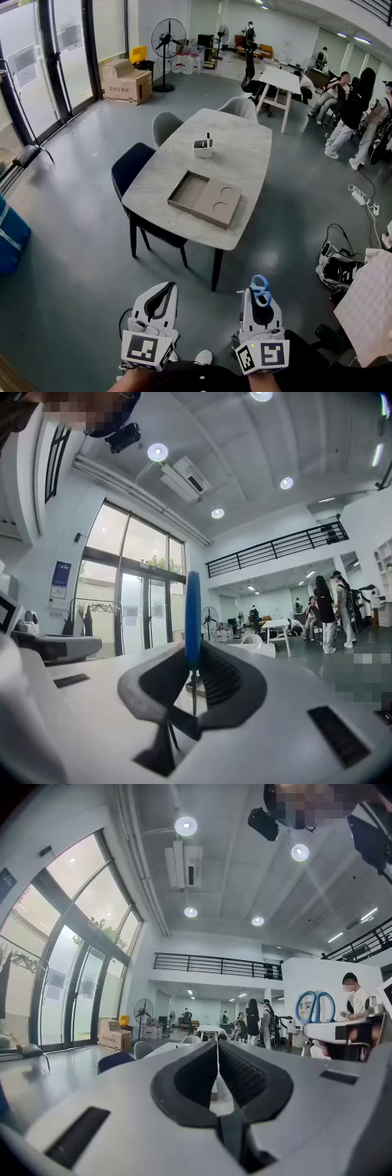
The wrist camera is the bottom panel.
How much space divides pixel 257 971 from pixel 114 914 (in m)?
5.69

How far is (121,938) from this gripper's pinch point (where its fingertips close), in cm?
435.0

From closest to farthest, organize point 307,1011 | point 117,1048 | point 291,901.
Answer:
point 117,1048 < point 307,1011 < point 291,901

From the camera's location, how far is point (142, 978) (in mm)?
4334

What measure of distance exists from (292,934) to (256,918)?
10.293 feet

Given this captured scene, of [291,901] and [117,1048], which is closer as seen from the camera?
[117,1048]

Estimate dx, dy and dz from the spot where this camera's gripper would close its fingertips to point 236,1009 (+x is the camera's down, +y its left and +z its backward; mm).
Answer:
(1919, -2584, -6863)

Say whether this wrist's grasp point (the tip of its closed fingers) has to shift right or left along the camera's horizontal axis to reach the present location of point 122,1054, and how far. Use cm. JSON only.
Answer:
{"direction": "left", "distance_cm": 57.8}

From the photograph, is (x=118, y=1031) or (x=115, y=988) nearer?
(x=118, y=1031)

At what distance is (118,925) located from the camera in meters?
3.11

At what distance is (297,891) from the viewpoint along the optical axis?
2878 millimetres

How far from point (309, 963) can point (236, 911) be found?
3924mm

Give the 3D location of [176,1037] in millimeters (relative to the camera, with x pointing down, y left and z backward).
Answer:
(2698, 941, -5185)

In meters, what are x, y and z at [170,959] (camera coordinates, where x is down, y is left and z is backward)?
(-0.901, 1.152, -5.125)

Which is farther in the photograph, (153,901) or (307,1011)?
(153,901)

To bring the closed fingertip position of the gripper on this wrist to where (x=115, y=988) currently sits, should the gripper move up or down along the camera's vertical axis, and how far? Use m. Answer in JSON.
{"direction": "down", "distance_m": 0.211}

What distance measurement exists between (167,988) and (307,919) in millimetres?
8239

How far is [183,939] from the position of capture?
538.8 cm

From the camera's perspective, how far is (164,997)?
6934mm

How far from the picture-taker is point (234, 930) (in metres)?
5.19

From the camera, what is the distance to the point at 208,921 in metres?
5.42

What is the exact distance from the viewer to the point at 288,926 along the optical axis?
15.189 feet

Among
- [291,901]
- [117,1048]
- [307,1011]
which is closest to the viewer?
[117,1048]

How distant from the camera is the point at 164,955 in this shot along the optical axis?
5.18 m

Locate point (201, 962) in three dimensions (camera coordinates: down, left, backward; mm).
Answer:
(-786, -241, -4988)

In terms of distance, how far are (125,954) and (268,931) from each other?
6.49 m

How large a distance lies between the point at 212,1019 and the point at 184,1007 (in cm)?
186.5
